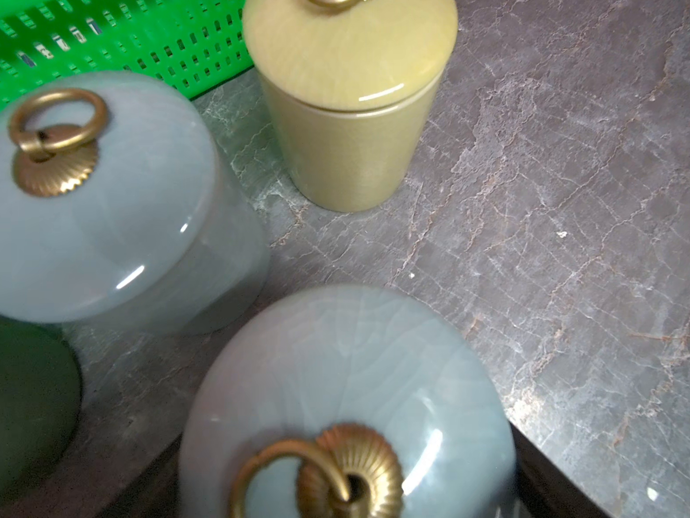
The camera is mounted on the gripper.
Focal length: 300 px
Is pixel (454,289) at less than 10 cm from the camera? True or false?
False
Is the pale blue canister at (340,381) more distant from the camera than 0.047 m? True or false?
True
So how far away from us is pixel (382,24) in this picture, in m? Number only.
0.098
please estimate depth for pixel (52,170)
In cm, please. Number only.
7.9
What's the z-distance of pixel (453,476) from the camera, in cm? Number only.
6.2
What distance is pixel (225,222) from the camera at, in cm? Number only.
10.3
